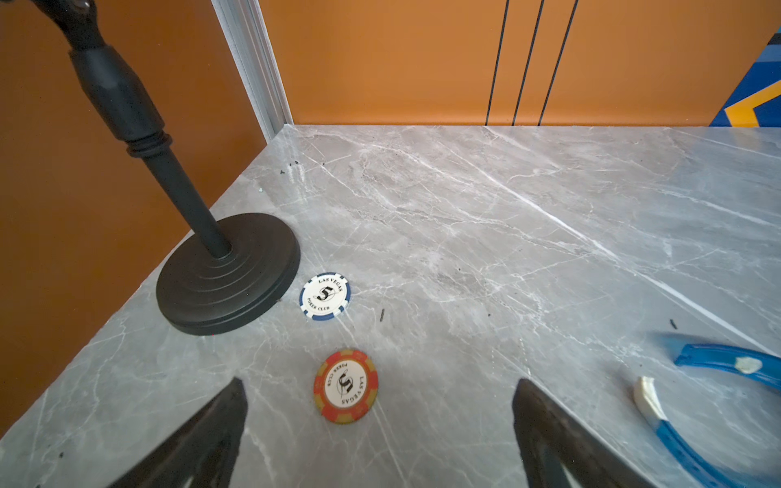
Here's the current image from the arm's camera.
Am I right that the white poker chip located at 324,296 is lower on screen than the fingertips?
no
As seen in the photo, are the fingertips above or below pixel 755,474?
above
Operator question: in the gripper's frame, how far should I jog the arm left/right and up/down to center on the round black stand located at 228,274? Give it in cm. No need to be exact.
left: 12 cm, down: 3 cm
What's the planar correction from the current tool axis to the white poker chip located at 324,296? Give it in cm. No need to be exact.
left: 4 cm, down: 5 cm
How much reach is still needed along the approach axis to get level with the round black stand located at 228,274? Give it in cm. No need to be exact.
12 cm
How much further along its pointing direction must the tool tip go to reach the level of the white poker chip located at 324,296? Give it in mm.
109 mm
